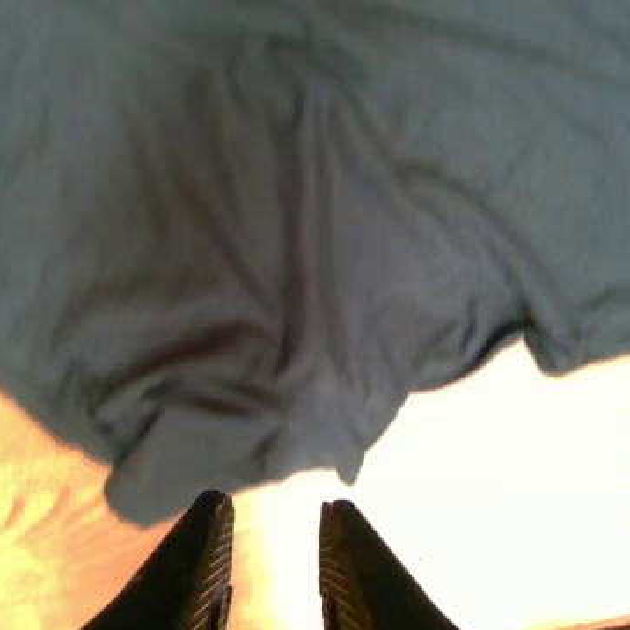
jaw tips to the cloth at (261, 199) forward along the gripper's pointing direction: 19.1 cm
the cloth left-right offset from the gripper axis: left: 0.9 cm
